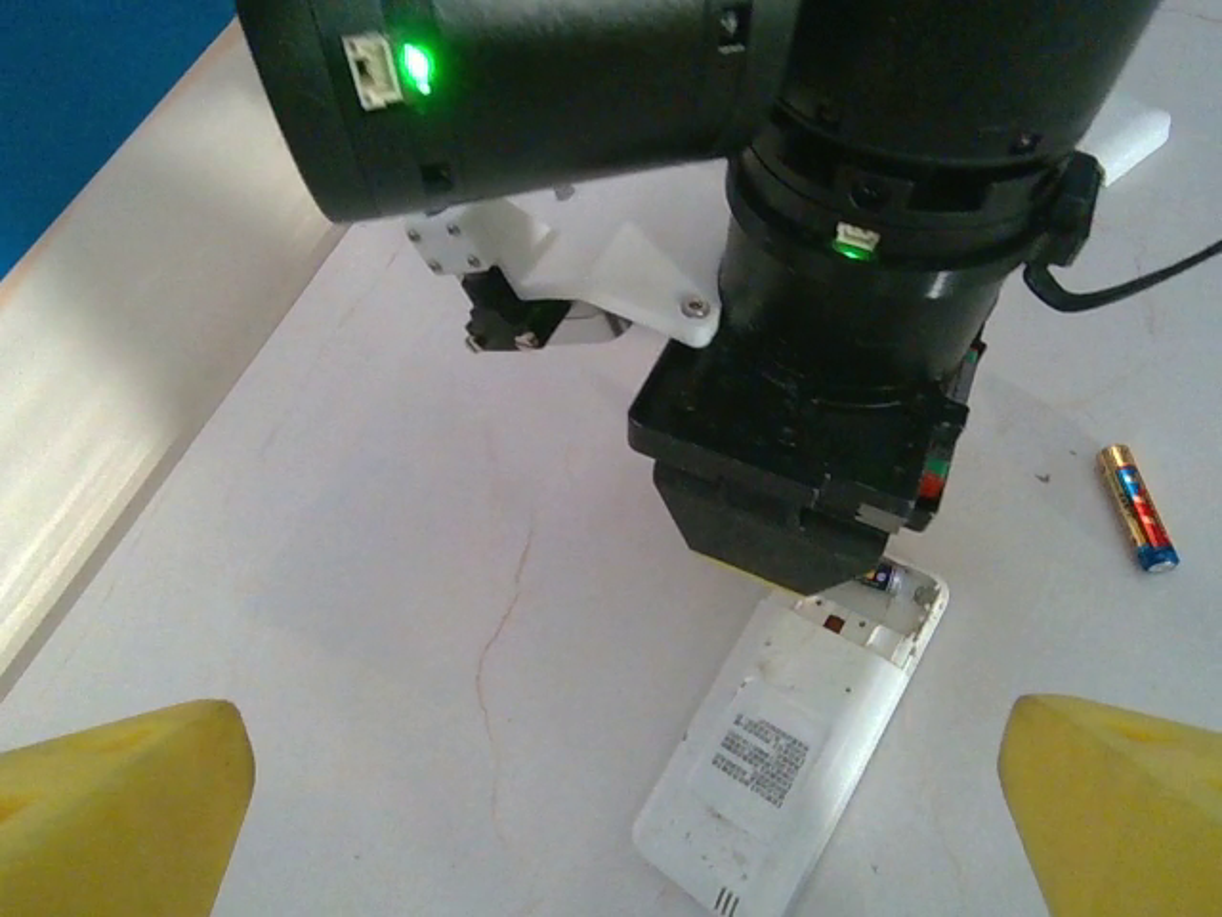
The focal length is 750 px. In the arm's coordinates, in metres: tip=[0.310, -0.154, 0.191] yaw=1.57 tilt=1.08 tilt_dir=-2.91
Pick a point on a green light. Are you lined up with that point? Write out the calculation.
Green light: at (417, 65)
Going straight down, the gripper lands at: (861, 859)
Gap right in the image ≈ 0.003 m
Gap up in the image ≈ 0.056 m
Image right, in the arm's axes = (cos(yaw), sin(yaw)) = (cos(1.57), sin(1.57)) = (0.001, 1.000)
Image up, in the arm's axes = (-sin(yaw), cos(yaw)) = (-1.000, 0.001)
Move = gap right × image right + gap up × image up = 0.003 × (0.001, 1.000) + 0.056 × (-1.000, 0.001) = (-0.056, 0.003) m
New position = tip + move = (0.310, -0.154) + (-0.056, 0.003) = (0.254, -0.151) m
Length of the move = √((-0.056)² + 0.003²) = 0.056 m
Lined up (within 0.02 m)? 0.056 ≥ 0.02, so no
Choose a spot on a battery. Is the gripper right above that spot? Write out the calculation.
Battery: at (1156, 553)
Going straight down, the gripper lands at: (861, 859)
Gap right in the image ≈ 0.104 m
Gap up in the image ≈ 0.077 m
Image right, in the arm's axes = (cos(yaw), sin(yaw)) = (cos(1.57), sin(1.57)) = (0.001, 1.000)
Image up, in the arm's axes = (-sin(yaw), cos(yaw)) = (-1.000, 0.001)
Move = gap right × image right + gap up × image up = 0.104 × (0.001, 1.000) + 0.077 × (-1.000, 0.001) = (-0.077, 0.104) m
New position = tip + move = (0.310, -0.154) + (-0.077, 0.104) = (0.233, -0.050) m
Length of the move = √((-0.077)² + 0.104²) = 0.129 m
Lined up (within 0.02 m)? 0.129 ≥ 0.02, so no
